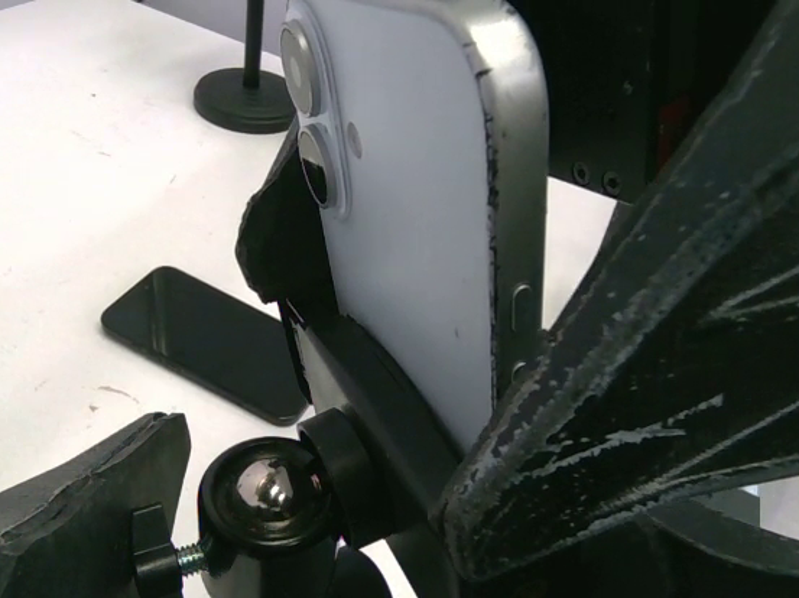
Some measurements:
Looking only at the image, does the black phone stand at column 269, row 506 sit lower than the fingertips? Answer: Yes.
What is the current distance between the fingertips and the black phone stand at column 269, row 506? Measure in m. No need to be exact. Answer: 0.04 metres.
